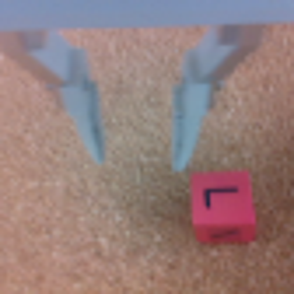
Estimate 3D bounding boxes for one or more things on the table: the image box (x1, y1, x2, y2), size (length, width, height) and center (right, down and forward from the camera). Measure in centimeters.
- red cube: [192, 172, 256, 242]; [3.4, 3.4, 3.8]; [4.7, 3.9, 22.9] cm

